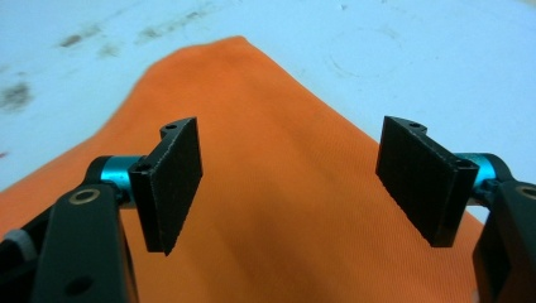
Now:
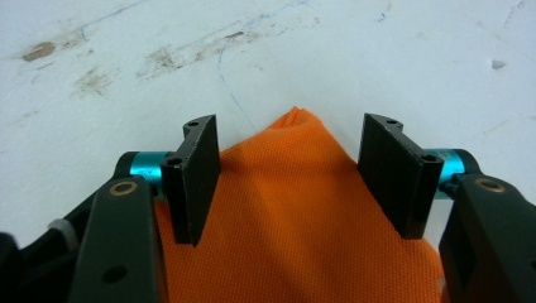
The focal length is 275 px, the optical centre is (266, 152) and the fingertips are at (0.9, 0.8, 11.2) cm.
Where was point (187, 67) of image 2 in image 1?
[165, 35]
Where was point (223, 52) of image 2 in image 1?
[186, 25]
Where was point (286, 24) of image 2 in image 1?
[222, 5]
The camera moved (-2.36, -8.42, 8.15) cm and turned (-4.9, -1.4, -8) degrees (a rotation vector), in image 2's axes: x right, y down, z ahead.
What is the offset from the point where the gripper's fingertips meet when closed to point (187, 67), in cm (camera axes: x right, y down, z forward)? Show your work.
In image 1: (165, 35)
Lens distortion: small
Corrected for the turn = (165, 35) rotated by (4.9, 1.4, 8) degrees = (188, -6)
Shift in y = -6 - 67 = -73 px
Pixels from centre = -6 - 152 = -158 px
Depth = (focal length * move down - pixels from centre * move ahead) / shift = (275 * (-8.42) - (-158) * 8.15) / (-73) = (-2315.5 - (-1287.7)) / (-73) = -1027.8 / (-73) = 14.1 cm
Right of the camera = (x - centre x) * depth / focal length = (187 - 266) * 14.1 / 275 = -4.1 cm
Down from the camera = (y - centre y) * depth / focal length = (67 - 152) * 14.1 / 275 = -4.4 cm
From the fingertips = (right, down, depth) - fingertips = (-4.1, -4.4, 14.1) - (0.9, 0.8, 11.2) = (-5.0, -5.2, 2.9) cm
Between the fingers? no
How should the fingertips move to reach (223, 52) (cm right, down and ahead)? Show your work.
In image 1: (186, 25)
Lens distortion: small
Corrected for the turn = (186, 25) rotated by (4.9, 1.4, 8) degrees = (211, -14)
Shift in y = -14 - 52 = -66 px
Pixels from centre = -14 - 152 = -166 px
Depth = (focal length * move down - pixels from centre * move ahead) / shift = (275 * (-8.42) - (-166) * 8.15) / (-66) = (-2315.5 - (-1352.9)) / (-66) = -962.6 / (-66) = 14.6 cm
Right of the camera = (x - centre x) * depth / focal length = (223 - 266) * 14.6 / 275 = -2.3 cm
Down from the camera = (y - centre y) * depth / focal length = (52 - 152) * 14.6 / 275 = -5.3 cm
From the fingertips = (right, down, depth) - fingertips = (-2.3, -5.3, 14.6) - (0.9, 0.8, 11.2) = (-3.2, -6.1, 3.4) cm
Between the fingers? no
